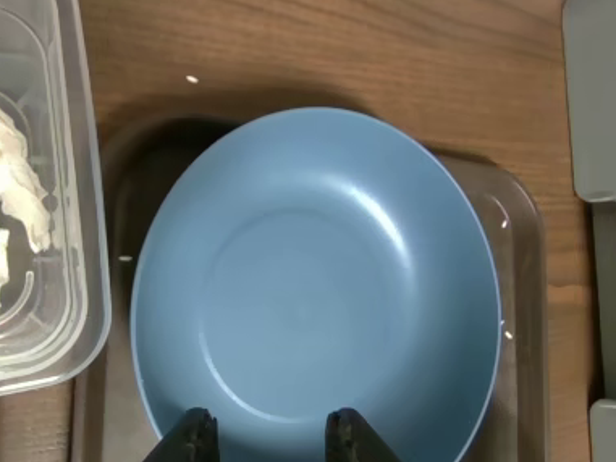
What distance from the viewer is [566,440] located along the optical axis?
1.285 ft

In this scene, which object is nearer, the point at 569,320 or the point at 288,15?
the point at 288,15

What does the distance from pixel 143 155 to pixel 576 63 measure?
0.35 m

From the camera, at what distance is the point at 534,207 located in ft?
1.26

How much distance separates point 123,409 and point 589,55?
411 mm

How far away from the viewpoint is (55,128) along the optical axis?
0.17 m

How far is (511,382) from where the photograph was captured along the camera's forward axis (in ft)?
1.20

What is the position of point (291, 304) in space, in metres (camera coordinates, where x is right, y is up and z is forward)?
(-0.009, -0.041, 0.289)

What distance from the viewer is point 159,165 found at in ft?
0.87

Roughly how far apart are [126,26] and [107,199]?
92 mm

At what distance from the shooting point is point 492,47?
0.40 metres

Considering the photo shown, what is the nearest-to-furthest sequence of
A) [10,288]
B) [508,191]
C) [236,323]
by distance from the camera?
[10,288]
[236,323]
[508,191]

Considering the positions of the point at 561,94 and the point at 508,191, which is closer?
the point at 508,191

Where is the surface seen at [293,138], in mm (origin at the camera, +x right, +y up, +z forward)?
(-8, 46, 262)

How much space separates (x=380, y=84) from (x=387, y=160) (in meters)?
0.08

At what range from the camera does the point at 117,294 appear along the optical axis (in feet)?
0.81

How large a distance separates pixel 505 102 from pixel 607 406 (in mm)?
234

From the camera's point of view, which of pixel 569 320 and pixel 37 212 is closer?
pixel 37 212

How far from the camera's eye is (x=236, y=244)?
274 millimetres

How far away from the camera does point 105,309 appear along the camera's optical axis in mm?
146

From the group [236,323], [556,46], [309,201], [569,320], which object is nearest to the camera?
[236,323]

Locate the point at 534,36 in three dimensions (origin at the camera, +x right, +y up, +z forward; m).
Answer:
(0.173, 0.149, 0.422)

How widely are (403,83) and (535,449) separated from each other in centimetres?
25.9
